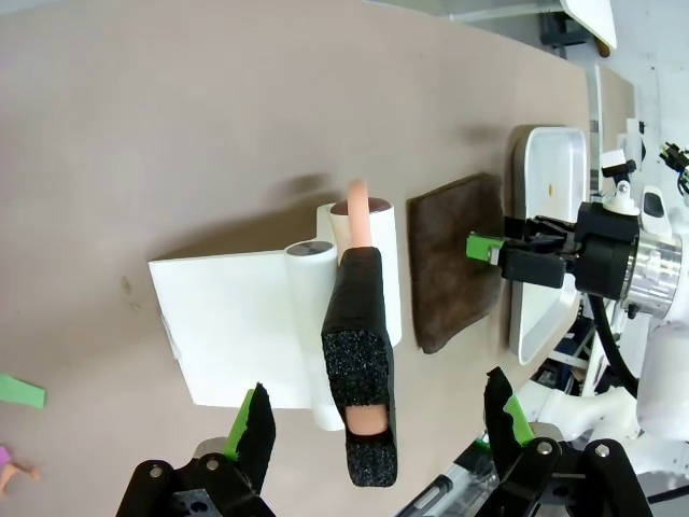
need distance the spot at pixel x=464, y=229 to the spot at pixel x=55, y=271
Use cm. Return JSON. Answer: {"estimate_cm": 36.3}
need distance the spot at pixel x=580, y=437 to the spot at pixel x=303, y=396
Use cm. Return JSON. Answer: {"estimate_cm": 84.3}
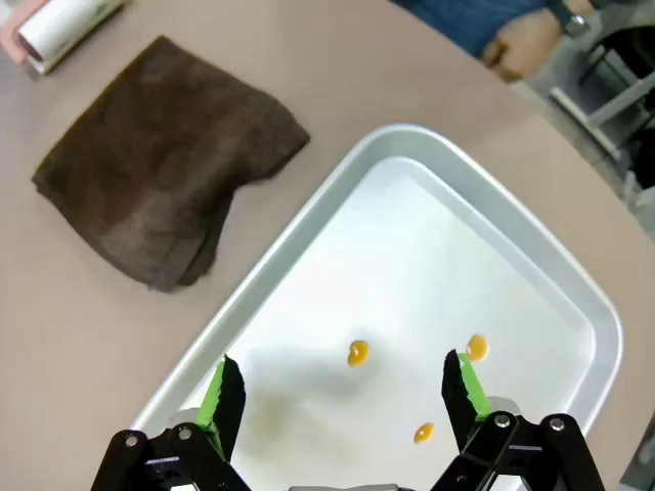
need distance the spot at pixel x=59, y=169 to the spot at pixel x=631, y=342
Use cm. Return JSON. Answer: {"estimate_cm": 54.8}
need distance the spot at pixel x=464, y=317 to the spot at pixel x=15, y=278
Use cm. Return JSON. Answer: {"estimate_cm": 35.4}
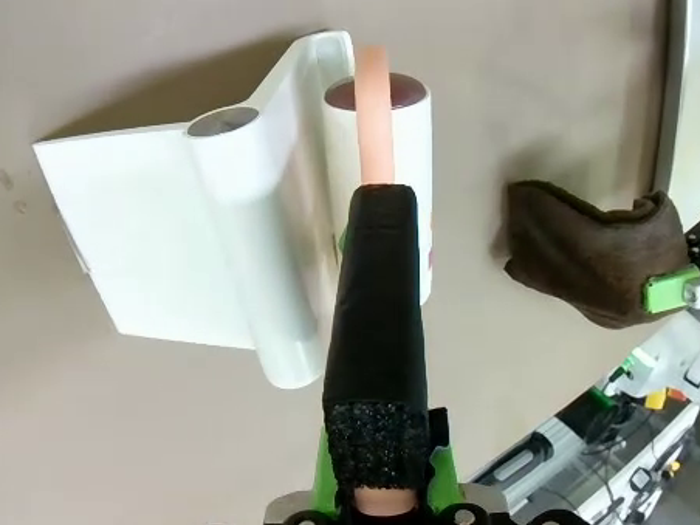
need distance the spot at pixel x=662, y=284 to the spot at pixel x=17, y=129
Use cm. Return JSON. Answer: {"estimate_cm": 34.2}
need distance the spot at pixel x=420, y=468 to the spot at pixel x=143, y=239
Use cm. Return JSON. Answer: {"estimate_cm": 15.4}
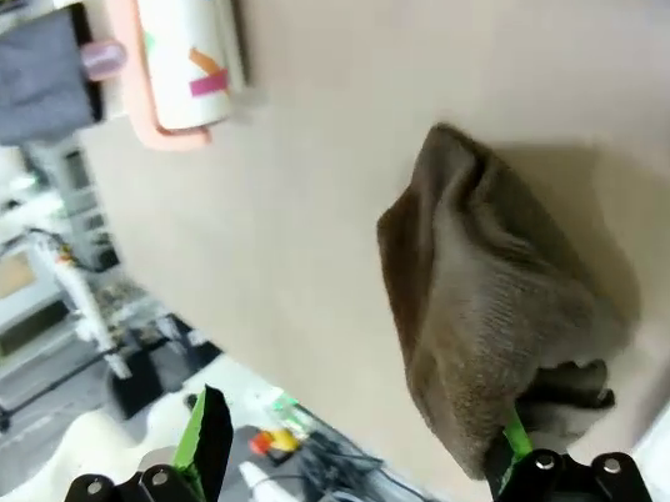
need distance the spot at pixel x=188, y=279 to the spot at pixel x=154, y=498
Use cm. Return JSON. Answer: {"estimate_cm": 46.2}
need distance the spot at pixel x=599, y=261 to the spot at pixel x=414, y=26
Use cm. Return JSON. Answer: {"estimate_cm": 13.1}
